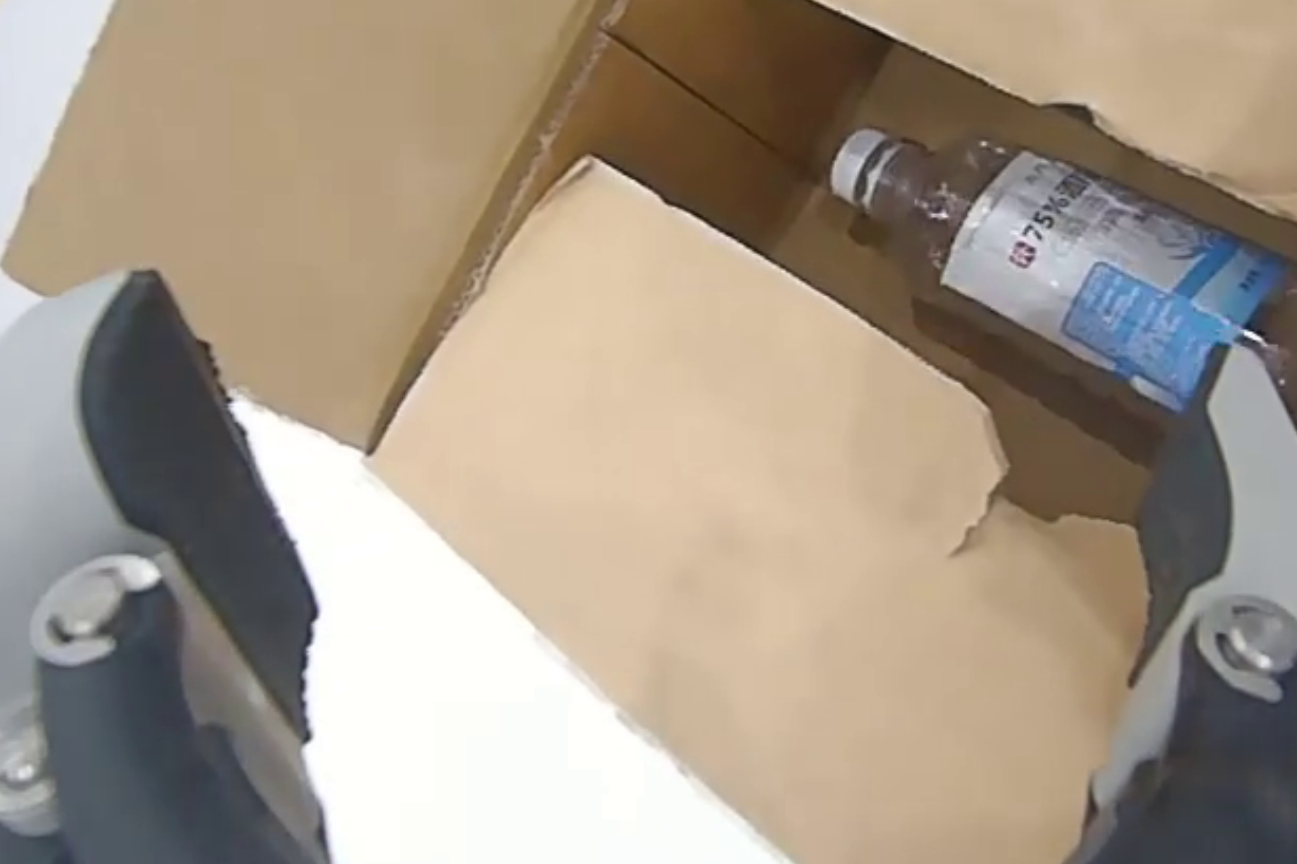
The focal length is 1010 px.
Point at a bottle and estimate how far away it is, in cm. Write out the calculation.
Position in the image: (1061, 252)
Opposite edges: (1060, 350), (1130, 191)
Apparent size = √((1130 - 1060)² + (350 - 191)²) = 174 px
Physical size ≈ 5.6 cm
Distance = focal length · physical size / apparent size = 1010 · 5.6 / 174 = 32.5 cm
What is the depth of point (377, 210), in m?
0.299
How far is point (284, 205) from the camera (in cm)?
29.8
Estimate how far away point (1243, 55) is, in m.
0.239
